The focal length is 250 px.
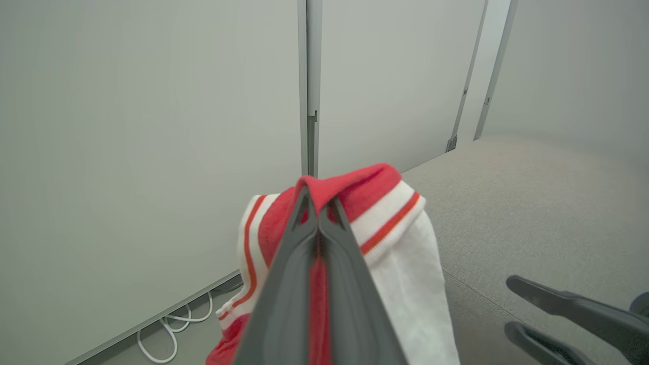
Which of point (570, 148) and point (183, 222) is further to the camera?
point (570, 148)

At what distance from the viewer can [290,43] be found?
1.966ft

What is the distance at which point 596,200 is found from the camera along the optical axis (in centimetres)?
54.0

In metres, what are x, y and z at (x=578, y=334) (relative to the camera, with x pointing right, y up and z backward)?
(0.331, -0.207, -0.293)

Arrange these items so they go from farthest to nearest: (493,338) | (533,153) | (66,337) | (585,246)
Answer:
(533,153) > (66,337) > (585,246) > (493,338)

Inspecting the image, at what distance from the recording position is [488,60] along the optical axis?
121.4cm

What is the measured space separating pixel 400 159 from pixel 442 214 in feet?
2.211

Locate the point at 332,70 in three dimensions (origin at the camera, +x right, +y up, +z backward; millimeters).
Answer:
(30, 299, -712)

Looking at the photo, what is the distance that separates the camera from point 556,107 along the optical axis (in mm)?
1038

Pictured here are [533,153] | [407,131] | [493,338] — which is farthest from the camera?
[407,131]

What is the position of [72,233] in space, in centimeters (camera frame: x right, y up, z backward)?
(-45.7, -11.0, -43.3)

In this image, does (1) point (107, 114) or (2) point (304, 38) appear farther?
(2) point (304, 38)

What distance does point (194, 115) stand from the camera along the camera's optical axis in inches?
20.12

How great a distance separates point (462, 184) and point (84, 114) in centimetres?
77.8

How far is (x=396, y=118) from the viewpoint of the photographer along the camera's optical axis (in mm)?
1009

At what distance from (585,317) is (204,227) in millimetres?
657

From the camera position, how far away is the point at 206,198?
590 mm

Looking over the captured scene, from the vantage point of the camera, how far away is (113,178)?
17.72 inches

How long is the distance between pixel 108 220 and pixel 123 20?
0.362 m

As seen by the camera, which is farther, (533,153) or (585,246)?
(533,153)

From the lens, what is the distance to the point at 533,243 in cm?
42.2

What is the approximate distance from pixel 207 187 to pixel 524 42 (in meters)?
1.434

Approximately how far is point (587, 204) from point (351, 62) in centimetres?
68.7
